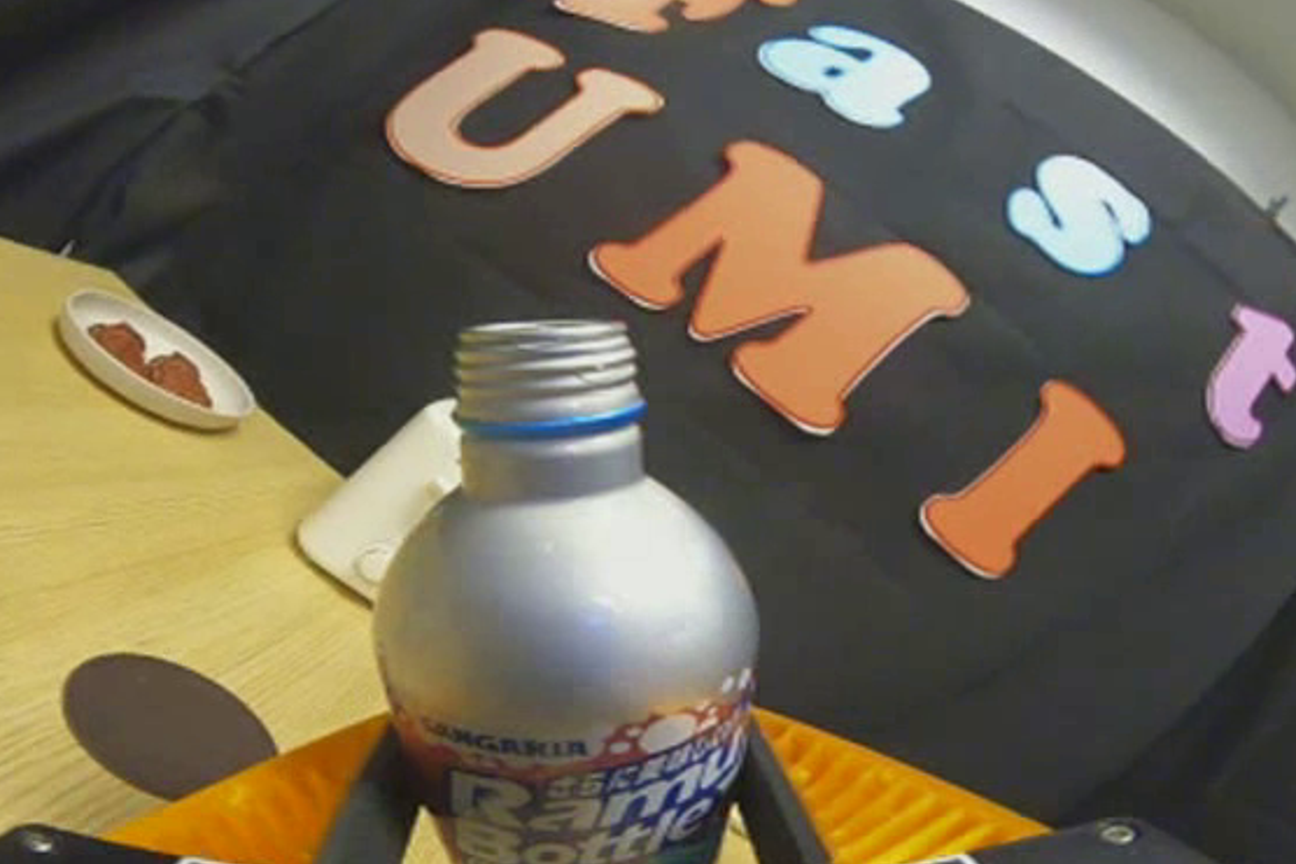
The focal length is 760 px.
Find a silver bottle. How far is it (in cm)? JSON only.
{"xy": [562, 615], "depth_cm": 10.7}
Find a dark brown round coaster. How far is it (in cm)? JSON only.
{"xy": [168, 732], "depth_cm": 26.2}
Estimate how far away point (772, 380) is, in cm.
86.3
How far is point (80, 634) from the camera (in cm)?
27.2
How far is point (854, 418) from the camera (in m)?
0.85
